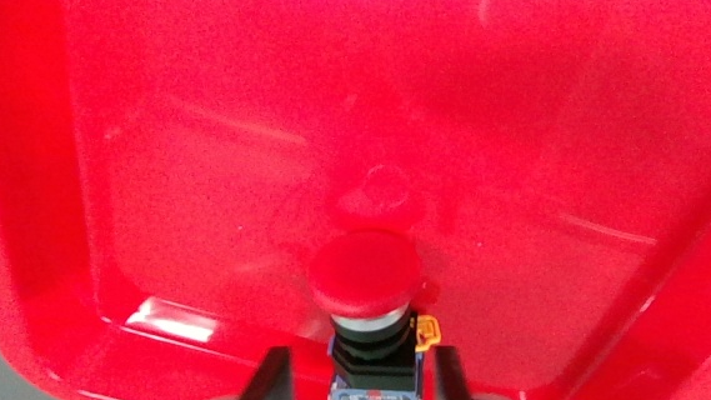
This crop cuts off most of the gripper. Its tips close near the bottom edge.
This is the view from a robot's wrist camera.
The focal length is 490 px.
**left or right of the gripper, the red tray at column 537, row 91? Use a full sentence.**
Relative to the end effector, the red tray at column 537, row 91 falls on the right.

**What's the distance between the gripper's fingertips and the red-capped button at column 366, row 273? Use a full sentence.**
The red-capped button at column 366, row 273 is located 4 centimeters from the end effector's fingertips.

